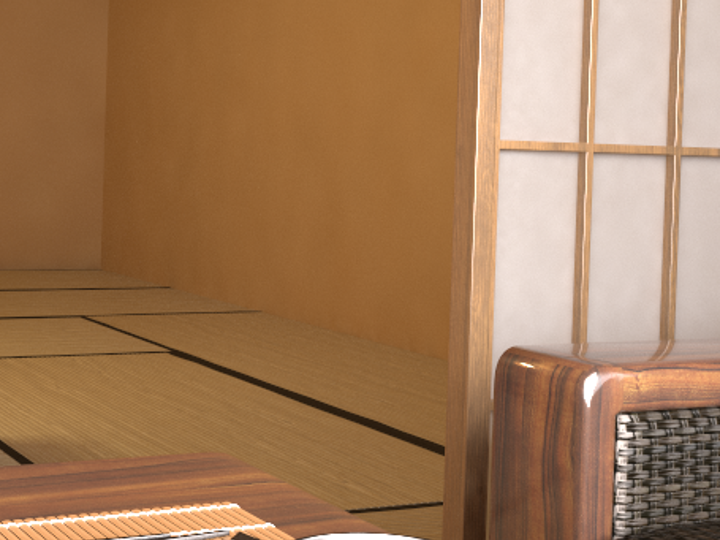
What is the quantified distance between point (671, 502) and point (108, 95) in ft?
21.7

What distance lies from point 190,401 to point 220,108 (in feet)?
8.89

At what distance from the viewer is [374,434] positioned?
11.5 ft

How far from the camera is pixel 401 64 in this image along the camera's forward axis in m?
5.01

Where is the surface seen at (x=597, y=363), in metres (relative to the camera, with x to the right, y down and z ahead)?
(0.19, 0.07, 1.16)

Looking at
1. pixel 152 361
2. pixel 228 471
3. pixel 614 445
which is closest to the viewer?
pixel 228 471

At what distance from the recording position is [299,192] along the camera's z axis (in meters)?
5.67

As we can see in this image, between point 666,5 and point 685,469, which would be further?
point 666,5

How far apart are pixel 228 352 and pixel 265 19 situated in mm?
1776

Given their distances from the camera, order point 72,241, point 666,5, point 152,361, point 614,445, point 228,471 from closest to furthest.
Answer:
point 228,471, point 614,445, point 666,5, point 152,361, point 72,241

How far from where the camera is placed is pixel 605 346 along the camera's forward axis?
4.17 feet

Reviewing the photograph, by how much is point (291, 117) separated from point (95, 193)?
2196mm

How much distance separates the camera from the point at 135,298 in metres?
6.26

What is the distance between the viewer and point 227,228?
6250 millimetres

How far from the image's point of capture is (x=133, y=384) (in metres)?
4.04

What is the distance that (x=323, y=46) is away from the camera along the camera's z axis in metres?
5.49

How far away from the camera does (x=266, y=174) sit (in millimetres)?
5914

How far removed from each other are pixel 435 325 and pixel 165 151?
2.45 metres

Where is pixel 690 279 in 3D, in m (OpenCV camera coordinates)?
(0.72, 0.02, 3.21)

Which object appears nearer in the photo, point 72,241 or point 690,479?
point 690,479

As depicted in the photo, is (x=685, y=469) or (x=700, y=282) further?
(x=700, y=282)

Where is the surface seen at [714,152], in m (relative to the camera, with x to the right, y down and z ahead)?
(0.43, -0.14, 1.76)

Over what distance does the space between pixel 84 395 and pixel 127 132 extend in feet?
12.0
